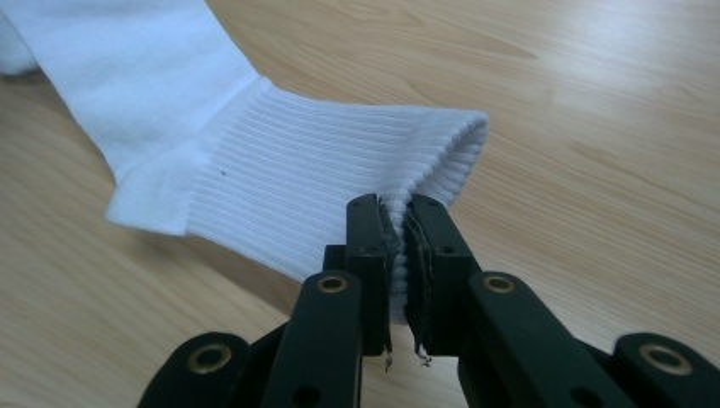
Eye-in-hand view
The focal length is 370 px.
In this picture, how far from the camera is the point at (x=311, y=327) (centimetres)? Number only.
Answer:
6.0
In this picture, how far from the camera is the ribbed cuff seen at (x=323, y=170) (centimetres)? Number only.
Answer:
12.7
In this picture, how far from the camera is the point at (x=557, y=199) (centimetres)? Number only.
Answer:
17.2
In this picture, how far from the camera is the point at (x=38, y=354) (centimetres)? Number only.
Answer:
15.8
